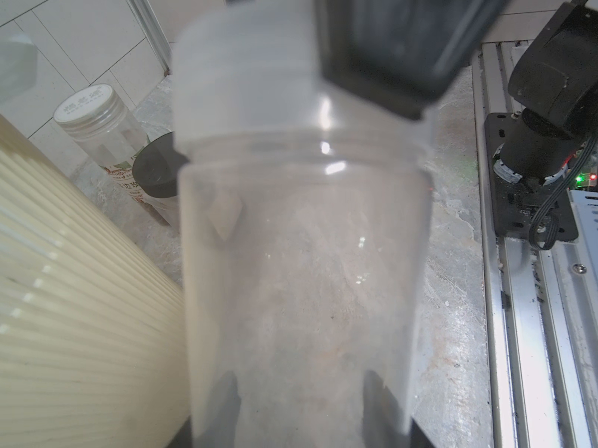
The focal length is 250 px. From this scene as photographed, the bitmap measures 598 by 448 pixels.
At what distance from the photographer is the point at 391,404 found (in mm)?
208

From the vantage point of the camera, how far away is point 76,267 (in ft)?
0.414

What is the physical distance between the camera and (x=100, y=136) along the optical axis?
10.68 inches

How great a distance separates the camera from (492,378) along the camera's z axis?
0.702ft

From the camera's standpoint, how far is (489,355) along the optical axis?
225mm

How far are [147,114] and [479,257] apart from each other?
2.229 feet

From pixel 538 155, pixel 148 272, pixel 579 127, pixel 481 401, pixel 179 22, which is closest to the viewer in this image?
pixel 148 272

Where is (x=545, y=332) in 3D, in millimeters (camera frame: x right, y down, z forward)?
(227, 93, 226)

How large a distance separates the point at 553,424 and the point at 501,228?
0.558ft

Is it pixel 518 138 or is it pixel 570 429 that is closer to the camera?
pixel 570 429

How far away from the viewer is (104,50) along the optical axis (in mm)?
574

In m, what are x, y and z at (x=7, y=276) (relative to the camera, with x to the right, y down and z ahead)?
(-0.120, 0.020, 0.102)

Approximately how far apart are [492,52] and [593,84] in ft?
1.169

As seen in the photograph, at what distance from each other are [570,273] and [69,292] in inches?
15.96

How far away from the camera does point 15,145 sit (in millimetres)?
106

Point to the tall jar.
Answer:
[301,251]

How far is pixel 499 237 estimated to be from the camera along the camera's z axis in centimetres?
28.5

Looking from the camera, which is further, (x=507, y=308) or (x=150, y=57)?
(x=150, y=57)
